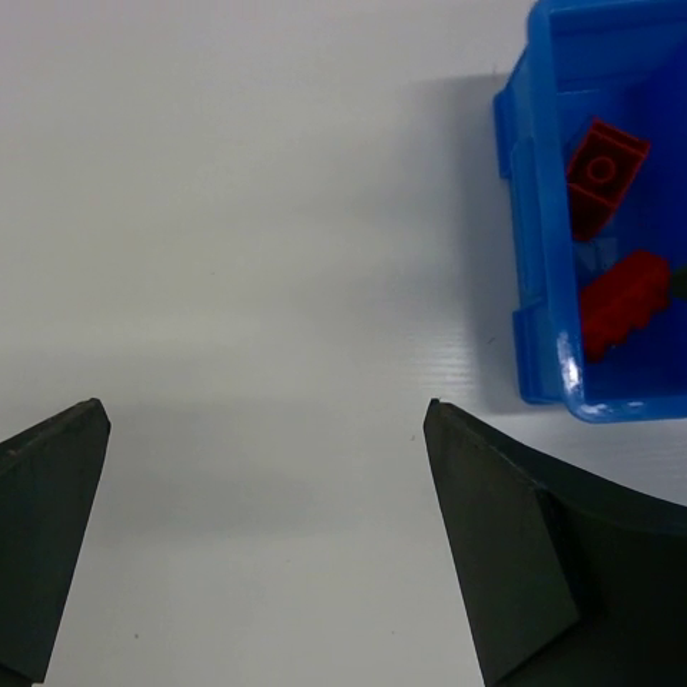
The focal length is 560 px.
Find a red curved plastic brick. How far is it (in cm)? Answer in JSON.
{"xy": [619, 304], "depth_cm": 28.4}
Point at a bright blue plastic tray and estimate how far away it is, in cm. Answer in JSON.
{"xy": [650, 67], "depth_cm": 30.5}
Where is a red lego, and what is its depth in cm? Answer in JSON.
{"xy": [606, 163], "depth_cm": 28.8}
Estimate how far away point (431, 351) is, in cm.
33.2
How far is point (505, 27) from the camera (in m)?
0.339
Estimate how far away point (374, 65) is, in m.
0.346
